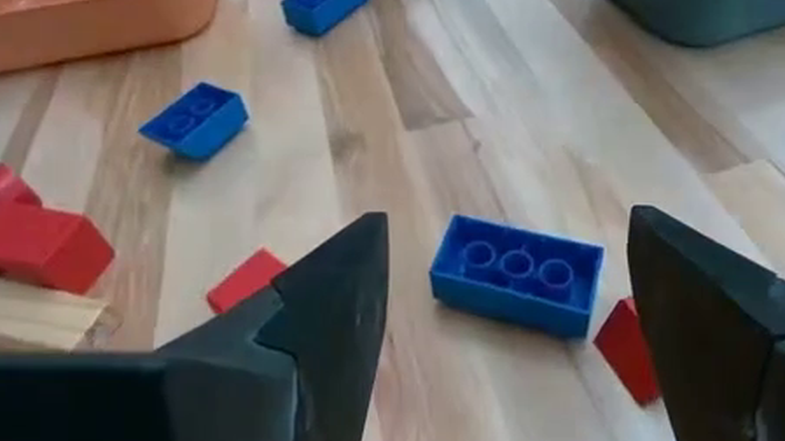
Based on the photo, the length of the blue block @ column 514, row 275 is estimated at 2.6 inches.
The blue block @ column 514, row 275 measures 1.4 inches across.
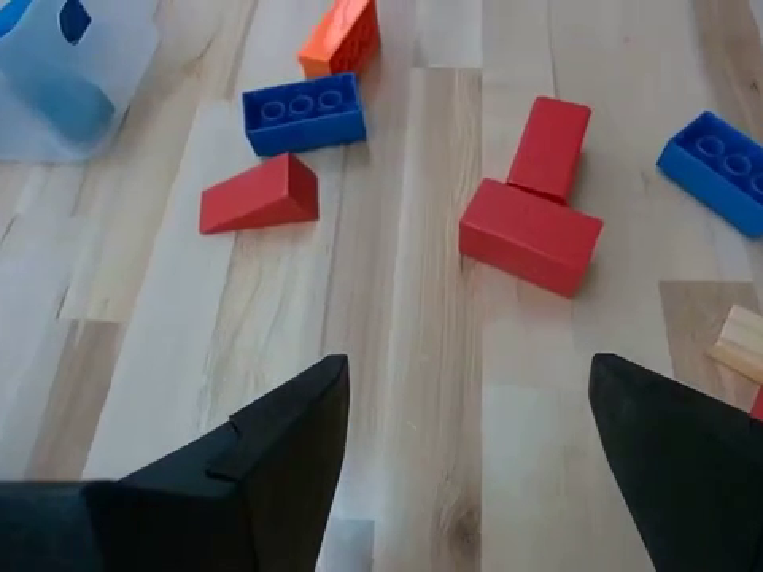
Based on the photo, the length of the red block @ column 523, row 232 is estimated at 2.3 inches.
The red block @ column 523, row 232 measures 1.5 inches across.
